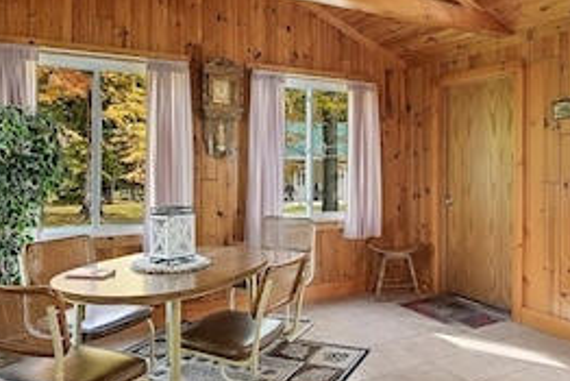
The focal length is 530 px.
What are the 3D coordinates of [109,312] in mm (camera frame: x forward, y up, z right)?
(3319, -688, -965)

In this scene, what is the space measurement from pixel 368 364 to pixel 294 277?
1087 mm

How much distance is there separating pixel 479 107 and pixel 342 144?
1.41 meters

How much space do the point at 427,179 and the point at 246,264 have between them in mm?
2950

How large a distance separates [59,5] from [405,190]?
357 cm

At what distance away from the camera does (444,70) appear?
4986mm

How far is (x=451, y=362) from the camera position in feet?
11.2

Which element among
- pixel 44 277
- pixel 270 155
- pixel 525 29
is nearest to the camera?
pixel 44 277

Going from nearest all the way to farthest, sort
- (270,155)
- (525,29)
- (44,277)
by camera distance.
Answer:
(44,277), (525,29), (270,155)

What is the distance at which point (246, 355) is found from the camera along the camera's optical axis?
2594 millimetres

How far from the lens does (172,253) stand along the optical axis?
3.00m

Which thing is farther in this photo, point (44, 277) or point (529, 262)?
point (529, 262)

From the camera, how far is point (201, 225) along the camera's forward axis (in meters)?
4.71

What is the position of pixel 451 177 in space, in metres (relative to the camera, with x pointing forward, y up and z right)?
(5.16, 0.14, 1.72)

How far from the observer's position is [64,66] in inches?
171

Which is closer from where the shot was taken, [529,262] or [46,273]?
[46,273]

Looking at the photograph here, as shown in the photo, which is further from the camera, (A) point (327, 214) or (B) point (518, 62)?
(A) point (327, 214)

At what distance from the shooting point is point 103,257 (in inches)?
173

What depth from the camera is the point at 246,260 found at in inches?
123

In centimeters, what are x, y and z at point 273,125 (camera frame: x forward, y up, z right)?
(475, 60, -6)

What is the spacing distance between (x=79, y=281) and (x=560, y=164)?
3331 millimetres

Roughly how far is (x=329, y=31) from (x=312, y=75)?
51 centimetres

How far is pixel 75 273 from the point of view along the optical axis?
2905 mm
